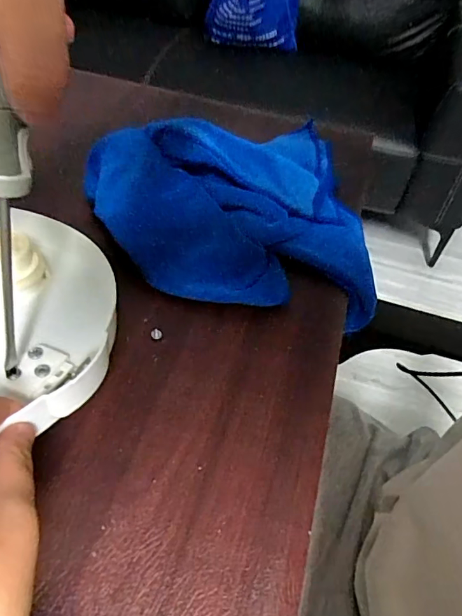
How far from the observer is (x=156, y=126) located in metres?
0.380

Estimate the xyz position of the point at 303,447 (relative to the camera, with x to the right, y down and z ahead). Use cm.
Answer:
(4.4, 8.3, 27.2)

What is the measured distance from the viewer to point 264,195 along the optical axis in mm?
375

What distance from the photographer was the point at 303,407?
0.947ft

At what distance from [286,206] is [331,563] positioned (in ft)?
1.037

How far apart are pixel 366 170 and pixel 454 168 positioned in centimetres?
26.0

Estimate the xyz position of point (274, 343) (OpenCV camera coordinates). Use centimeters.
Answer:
(3.0, 2.5, 31.7)

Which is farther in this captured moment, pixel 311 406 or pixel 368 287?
pixel 368 287

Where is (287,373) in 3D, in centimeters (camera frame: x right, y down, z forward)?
(3.7, 4.3, 30.3)

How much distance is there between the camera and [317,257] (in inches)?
14.68

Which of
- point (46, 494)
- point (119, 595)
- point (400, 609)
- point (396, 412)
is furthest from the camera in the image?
point (396, 412)

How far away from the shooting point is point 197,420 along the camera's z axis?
0.905 ft

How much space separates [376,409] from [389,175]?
65.9 centimetres

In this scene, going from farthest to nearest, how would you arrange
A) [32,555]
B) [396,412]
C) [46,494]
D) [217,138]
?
[396,412] > [217,138] > [46,494] > [32,555]

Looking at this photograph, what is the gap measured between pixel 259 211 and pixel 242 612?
27.0 cm

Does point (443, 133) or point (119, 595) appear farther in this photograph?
point (443, 133)

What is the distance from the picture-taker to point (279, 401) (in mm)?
289

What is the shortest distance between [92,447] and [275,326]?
0.144 m

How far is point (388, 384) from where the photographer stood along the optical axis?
1.222 m

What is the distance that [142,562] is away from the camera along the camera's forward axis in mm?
225

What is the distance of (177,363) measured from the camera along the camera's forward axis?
0.990ft

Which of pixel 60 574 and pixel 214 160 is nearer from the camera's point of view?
pixel 60 574

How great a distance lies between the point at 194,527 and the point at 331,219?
0.899ft
